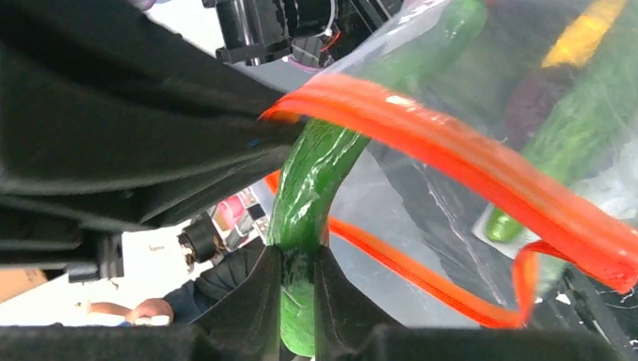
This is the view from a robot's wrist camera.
How far does the point at (83, 42) lie from the point of view of this shot? In cm, please. 7.9cm
Work out how far the point at (63, 170) is from the point at (83, 42). In cm, please. 2.7cm
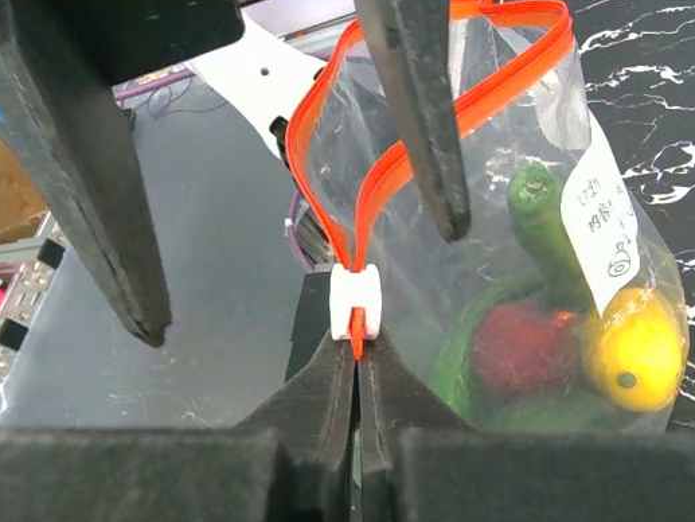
How far does the point at (45, 168) lie from the point of view of this shot? In cm, please. 10.5cm
Work out how far the point at (161, 39) is from the point at (45, 168). In cm, please. 6.1cm
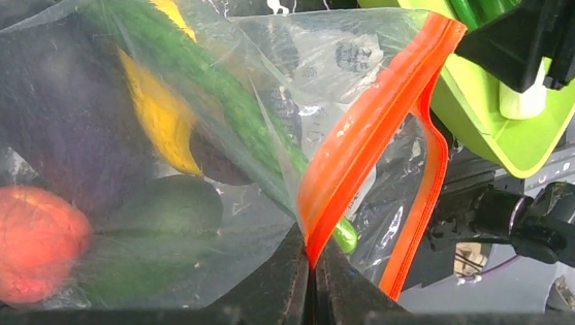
How far does the point at (541, 100) lie from the point of view of this shot? In cm, please. 52.0cm
Work out how far the point at (34, 224) is from the point at (506, 34). In cm, please. 34.5cm
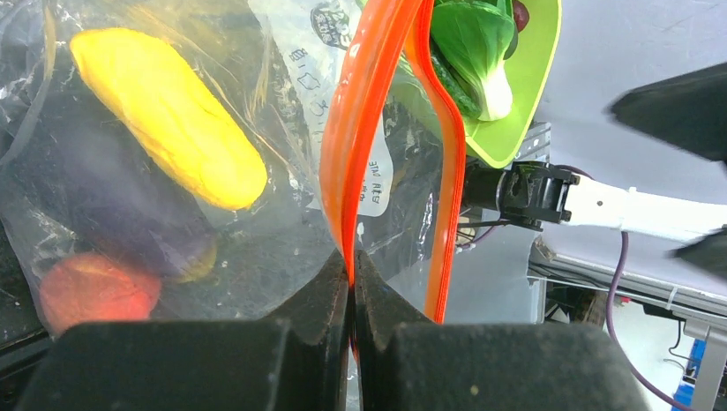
How far does the point at (263, 115) lie from the point of view of this shot? In cm, please. 34.3cm
Work out how far the point at (263, 115) is from the point at (415, 344). In cm, please. 33.7cm
